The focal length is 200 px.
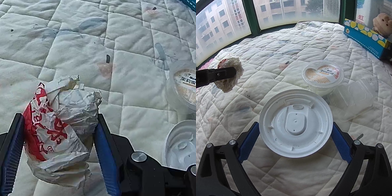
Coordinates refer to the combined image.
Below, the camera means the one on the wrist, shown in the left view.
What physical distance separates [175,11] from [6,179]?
413 millimetres

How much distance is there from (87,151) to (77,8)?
9.01 inches

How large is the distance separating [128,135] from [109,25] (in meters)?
0.16

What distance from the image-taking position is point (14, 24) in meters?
0.22

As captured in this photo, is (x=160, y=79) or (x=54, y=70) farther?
(x=160, y=79)

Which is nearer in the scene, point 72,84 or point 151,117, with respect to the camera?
point 72,84

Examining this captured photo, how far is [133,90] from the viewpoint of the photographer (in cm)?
23.1

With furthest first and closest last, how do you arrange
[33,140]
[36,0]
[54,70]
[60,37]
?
1. [36,0]
2. [60,37]
3. [54,70]
4. [33,140]

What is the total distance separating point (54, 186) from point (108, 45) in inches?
7.05

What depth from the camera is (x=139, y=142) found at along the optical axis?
0.663 feet

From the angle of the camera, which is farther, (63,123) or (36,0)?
(36,0)

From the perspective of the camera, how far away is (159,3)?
0.36 m

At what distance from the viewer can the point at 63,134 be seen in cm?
10.2

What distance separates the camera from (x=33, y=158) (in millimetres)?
105

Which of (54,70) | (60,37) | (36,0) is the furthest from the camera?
(36,0)

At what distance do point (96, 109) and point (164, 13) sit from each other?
30.4 cm

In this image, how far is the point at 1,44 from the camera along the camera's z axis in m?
0.20

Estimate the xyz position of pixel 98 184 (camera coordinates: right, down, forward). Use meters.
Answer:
(0.003, 0.075, 0.168)

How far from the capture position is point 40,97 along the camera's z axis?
0.10 m

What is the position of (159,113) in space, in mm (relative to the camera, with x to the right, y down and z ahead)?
(72, 19, 228)

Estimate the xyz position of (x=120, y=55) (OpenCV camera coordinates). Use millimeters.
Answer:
(29, -52, 253)

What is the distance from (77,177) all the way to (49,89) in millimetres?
53

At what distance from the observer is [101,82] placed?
0.728 ft
